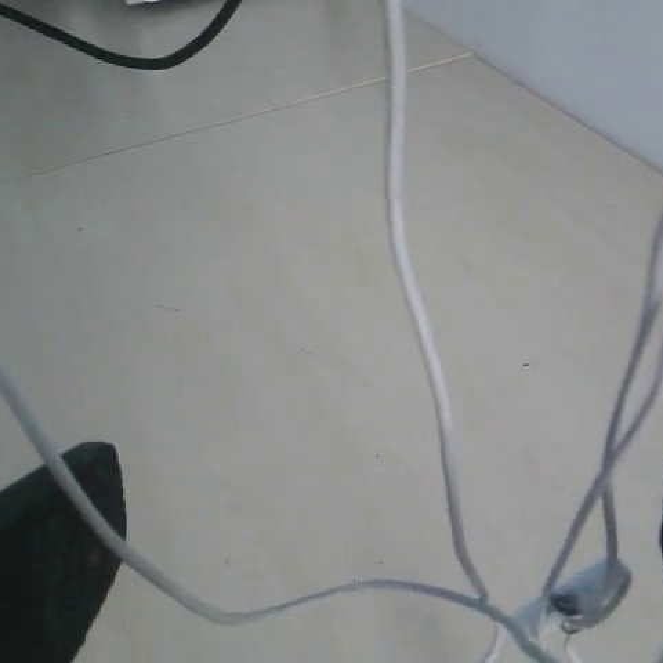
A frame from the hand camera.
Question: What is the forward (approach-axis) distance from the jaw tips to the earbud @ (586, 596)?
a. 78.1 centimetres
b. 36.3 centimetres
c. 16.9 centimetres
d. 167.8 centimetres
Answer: c.

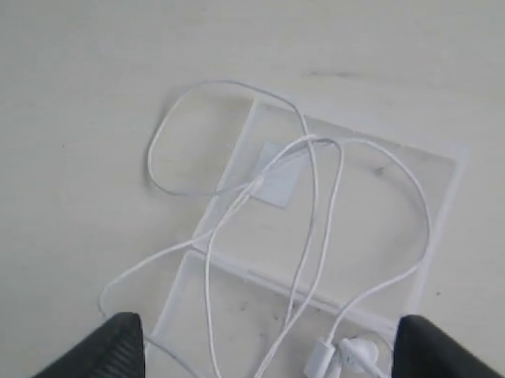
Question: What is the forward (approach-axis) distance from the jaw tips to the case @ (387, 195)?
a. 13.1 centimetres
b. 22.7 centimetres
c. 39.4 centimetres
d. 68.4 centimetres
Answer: a.

